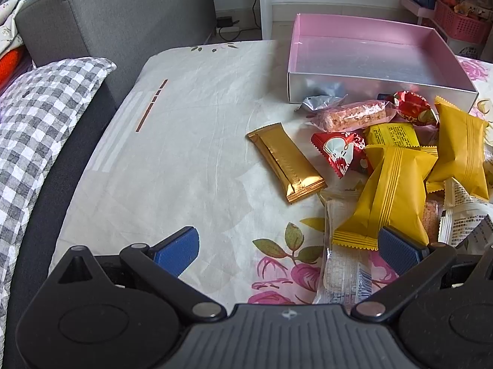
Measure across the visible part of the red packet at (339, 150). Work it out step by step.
Actual span ≈ 4.2 cm
Edge pixels: (337, 132), (342, 176)
Span in pixels = √((342 - 337)² + (176 - 132)²) = 44 px
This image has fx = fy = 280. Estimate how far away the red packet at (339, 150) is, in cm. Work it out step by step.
Depth = focal length · actual span / span in pixels = 280 · 4.2 / 44 = 26.7 cm
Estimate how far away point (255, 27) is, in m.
1.139
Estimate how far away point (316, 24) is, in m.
0.438
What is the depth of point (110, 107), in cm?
43.9
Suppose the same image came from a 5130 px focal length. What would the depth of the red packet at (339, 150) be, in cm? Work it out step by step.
Depth = focal length · actual span / span in pixels = 5130 · 4.2 / 44 = 489.7 cm
